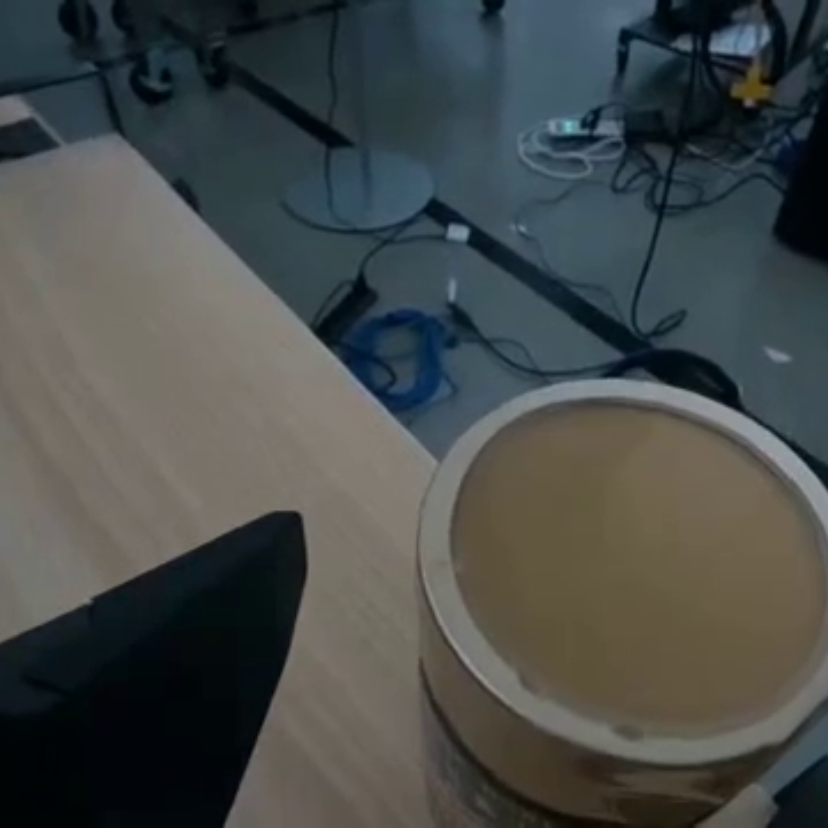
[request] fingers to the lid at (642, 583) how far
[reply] 0.6 inches
